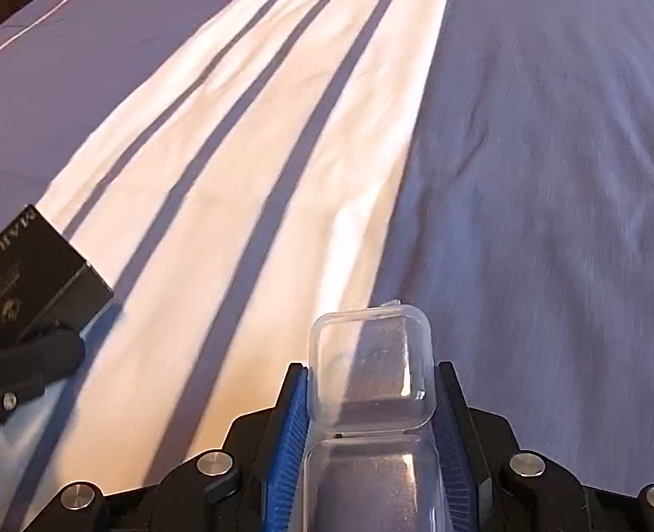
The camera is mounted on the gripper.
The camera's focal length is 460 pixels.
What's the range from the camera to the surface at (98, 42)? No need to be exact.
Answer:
about 38 cm
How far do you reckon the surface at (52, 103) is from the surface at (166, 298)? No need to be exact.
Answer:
about 25 cm
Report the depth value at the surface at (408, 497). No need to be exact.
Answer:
about 10 cm
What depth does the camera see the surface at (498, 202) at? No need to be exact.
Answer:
about 17 cm
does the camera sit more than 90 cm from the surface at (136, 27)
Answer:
nope
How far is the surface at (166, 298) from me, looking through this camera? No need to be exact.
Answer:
about 17 cm
